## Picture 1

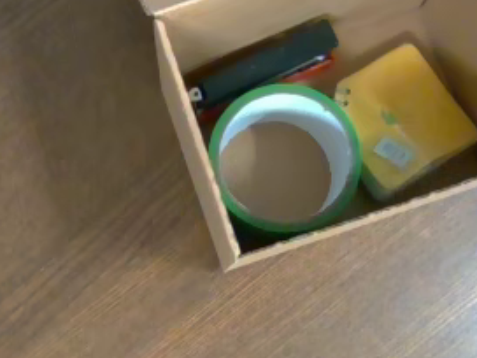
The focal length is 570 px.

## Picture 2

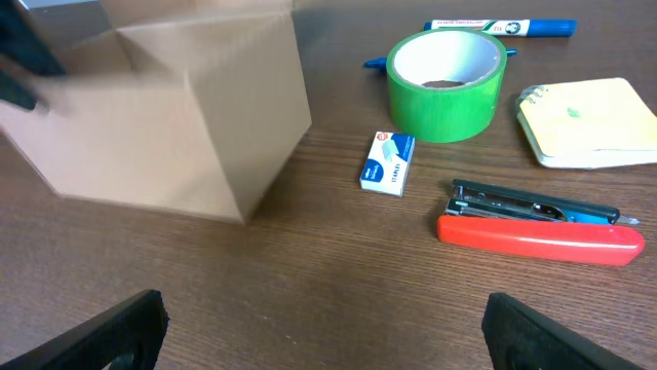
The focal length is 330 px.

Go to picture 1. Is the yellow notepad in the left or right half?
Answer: right
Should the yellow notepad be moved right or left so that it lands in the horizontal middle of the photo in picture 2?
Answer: left
